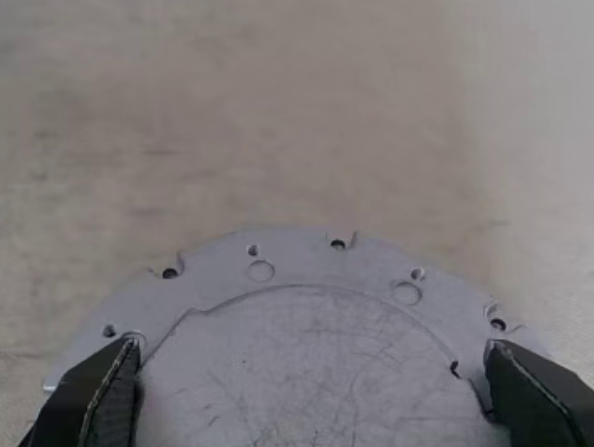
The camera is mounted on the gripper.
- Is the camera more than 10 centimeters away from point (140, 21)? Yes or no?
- yes
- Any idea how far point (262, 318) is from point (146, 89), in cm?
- 9.4 centimeters or so.
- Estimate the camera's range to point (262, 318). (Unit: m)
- Somewhere near 0.108 meters.
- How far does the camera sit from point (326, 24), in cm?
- Somewhere near 20.1 centimeters.
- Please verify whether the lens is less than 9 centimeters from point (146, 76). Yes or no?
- no
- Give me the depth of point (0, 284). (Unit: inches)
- Roughly 5.2 inches.
